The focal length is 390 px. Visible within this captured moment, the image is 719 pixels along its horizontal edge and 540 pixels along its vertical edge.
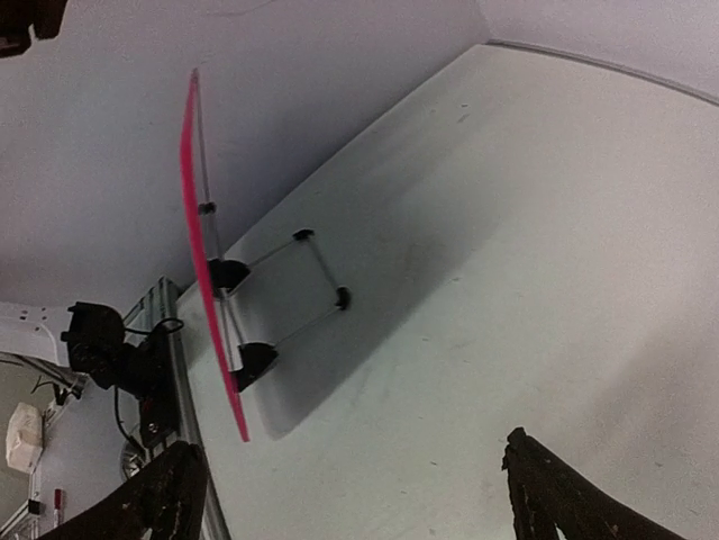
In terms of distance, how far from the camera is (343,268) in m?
0.442

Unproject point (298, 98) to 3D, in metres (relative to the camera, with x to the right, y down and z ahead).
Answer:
(-0.083, -0.270, 0.562)

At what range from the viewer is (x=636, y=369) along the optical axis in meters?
0.221

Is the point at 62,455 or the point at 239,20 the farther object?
the point at 62,455

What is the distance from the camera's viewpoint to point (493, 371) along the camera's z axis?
28.4cm

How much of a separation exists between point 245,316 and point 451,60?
57.6 centimetres

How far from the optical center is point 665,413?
192mm

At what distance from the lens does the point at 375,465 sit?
289mm

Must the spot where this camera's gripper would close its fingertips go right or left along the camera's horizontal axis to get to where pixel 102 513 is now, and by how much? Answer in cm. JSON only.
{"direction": "left", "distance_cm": 5.0}

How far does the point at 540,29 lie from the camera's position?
1.652 ft

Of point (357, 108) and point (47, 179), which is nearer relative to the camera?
point (47, 179)

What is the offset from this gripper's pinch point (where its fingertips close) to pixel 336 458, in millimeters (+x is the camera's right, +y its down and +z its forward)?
(-15, 111, 216)

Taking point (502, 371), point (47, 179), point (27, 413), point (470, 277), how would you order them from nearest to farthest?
point (502, 371) < point (470, 277) < point (47, 179) < point (27, 413)

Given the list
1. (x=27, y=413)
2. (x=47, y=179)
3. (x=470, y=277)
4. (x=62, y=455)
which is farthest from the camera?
(x=27, y=413)

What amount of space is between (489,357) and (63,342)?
0.454m

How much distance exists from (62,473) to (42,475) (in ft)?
0.419

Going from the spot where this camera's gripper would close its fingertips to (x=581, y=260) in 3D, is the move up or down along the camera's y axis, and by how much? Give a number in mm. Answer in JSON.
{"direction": "up", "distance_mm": 61}

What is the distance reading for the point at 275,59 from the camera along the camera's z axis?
512 mm

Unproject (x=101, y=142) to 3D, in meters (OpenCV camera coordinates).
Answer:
(-0.361, -0.186, 0.460)

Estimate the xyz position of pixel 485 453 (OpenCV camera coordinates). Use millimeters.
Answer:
(98, 133, 250)

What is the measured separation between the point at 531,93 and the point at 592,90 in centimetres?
8.5

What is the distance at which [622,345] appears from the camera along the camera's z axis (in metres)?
0.236

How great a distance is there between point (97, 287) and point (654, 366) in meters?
0.746

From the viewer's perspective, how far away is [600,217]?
302 mm

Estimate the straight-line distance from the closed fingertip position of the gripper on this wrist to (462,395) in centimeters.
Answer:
21.6

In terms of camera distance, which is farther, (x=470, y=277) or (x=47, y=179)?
(x=47, y=179)

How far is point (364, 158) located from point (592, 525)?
21.54 inches
